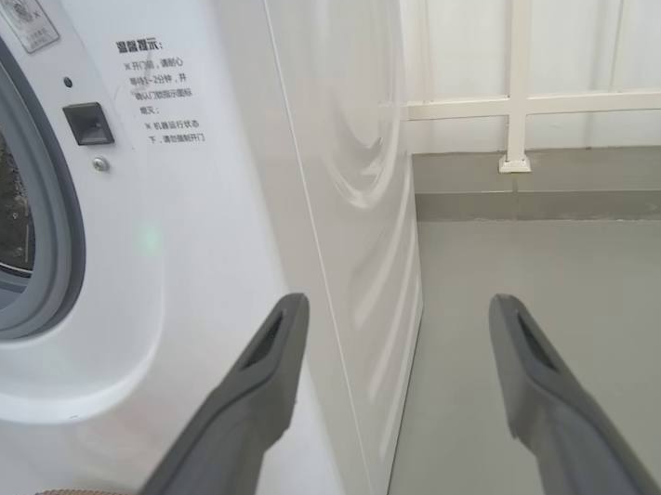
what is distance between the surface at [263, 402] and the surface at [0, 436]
approximately 497 millimeters
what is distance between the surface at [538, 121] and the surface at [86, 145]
approximately 1020 millimeters
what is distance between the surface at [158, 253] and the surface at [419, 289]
approximately 499 millimeters
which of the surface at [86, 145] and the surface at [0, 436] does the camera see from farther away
the surface at [0, 436]
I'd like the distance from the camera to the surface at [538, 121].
approximately 1028 millimeters
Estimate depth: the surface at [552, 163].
approximately 997 millimeters
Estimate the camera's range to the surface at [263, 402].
approximately 78 millimeters
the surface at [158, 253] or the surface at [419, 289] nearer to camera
the surface at [158, 253]
